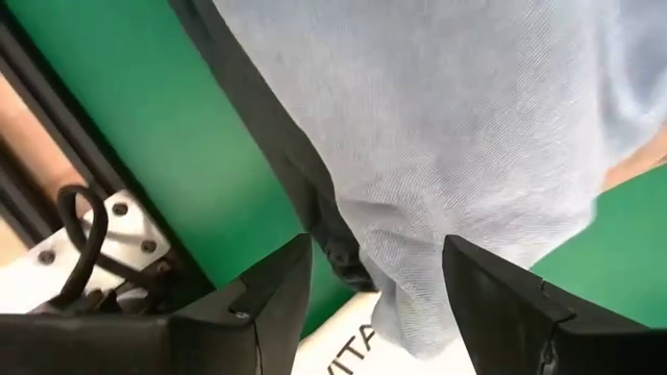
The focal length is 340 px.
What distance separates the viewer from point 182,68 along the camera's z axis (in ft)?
0.771

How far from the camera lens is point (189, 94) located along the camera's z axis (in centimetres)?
23.7

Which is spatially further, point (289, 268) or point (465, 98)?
point (465, 98)

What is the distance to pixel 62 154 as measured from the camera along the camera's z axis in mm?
217

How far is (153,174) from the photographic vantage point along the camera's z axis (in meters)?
0.240

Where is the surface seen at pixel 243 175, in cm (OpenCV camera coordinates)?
(-6.8, -1.1, 24.8)

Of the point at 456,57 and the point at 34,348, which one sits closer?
the point at 34,348

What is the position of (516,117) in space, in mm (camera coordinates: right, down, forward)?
(88, -36, 163)

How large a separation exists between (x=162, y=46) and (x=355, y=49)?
0.497ft

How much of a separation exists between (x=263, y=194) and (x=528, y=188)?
17.2 centimetres

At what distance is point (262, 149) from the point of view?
24.3cm

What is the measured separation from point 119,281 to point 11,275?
0.070 meters

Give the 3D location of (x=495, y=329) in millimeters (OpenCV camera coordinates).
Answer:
(35, 31, 74)

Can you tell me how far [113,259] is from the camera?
20.3 cm

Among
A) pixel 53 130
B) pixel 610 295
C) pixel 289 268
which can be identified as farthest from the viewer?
pixel 610 295

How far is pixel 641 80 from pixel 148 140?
30.9cm

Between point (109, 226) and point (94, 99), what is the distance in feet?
0.293

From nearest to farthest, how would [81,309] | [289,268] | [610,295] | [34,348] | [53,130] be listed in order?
[34,348] → [289,268] → [81,309] → [53,130] → [610,295]

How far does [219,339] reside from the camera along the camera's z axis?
4.6cm

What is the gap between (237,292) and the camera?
66 mm

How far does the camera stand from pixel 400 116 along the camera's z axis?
0.163 metres

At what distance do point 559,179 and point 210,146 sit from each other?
22.0 centimetres

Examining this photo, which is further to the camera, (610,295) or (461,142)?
(610,295)
